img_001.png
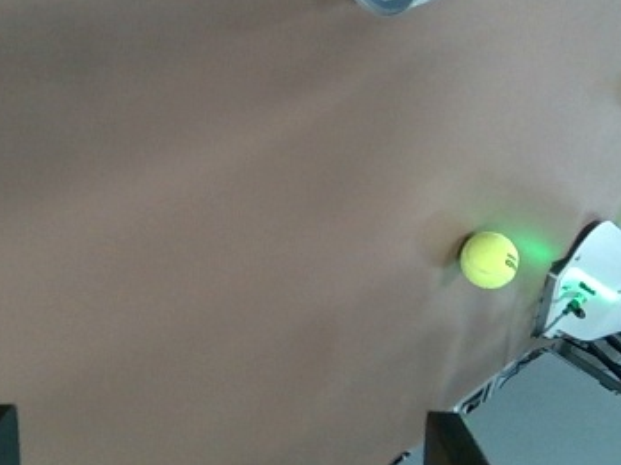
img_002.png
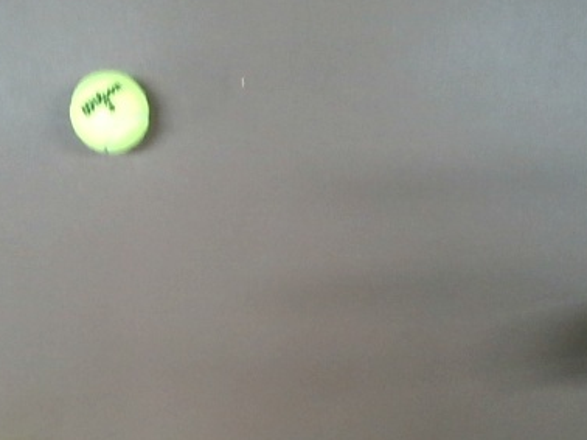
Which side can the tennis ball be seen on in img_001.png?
right

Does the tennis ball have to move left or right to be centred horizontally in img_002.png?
right

